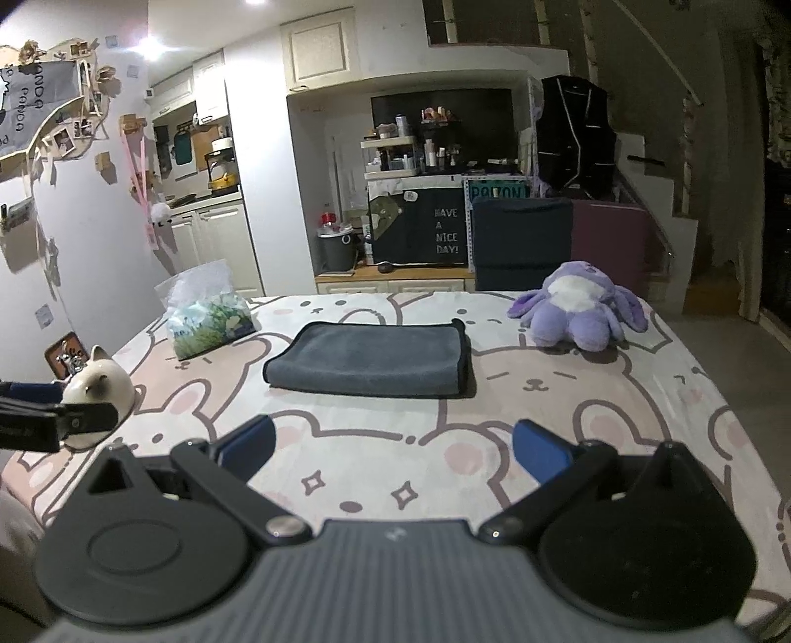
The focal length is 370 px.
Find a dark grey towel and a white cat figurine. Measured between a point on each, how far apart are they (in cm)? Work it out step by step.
Dark grey towel: at (330, 358), depth: about 56.0 cm
White cat figurine: at (103, 380), depth: about 43.9 cm
Offset in the image plane: about 36.0 cm
Depth offset = 56.0 - 43.9 = 12.1 cm
Straight-line distance = sqrt(offset in the image plane^2 + depth offset^2) = sqrt(36.0^2 + 12.1^2) = 38.0 cm
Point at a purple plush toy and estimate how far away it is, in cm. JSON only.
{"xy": [578, 302], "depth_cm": 52.2}
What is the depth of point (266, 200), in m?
2.158
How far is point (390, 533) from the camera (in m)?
0.055
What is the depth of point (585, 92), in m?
1.452
